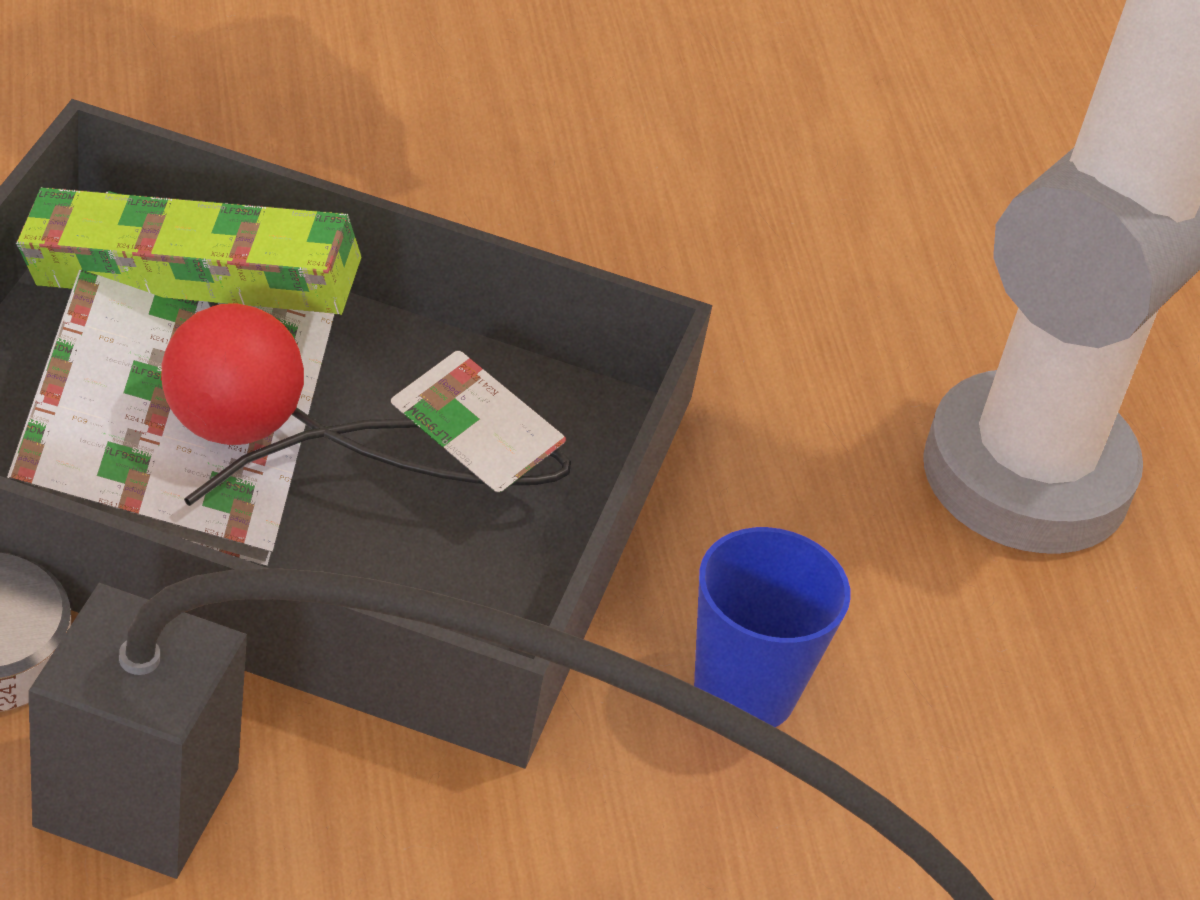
How much depth separates the card located at x=478, y=421 from the spot at pixel x=1164, y=312?
(A) 0.44 m
(B) 0.22 m
(C) 0.62 m
(D) 0.32 m
B
How much depth separates the spot at pixel x=352, y=578 from the spot at pixel x=322, y=397?
(A) 0.20 m
(B) 0.11 m
(C) 0.67 m
(D) 0.37 m
D
How much depth separates the cup located at x=770, y=603 from the spot at pixel x=594, y=59?
(A) 0.21 m
(B) 0.38 m
(C) 0.11 m
(D) 0.06 m
B
How far away from the viewer does the box located at x=193, y=249 sit?
(A) 3.94 m
(B) 1.41 m
(C) 6.58 m
(D) 2.36 m
B
For this image, determine the depth of the spot at pixel x=631, y=482.
(A) 0.74 m
(B) 2.49 m
(C) 1.36 m
C
What distance separates the spot at pixel x=188, y=335 from the camera?
(A) 1.35 m
(B) 2.87 m
A
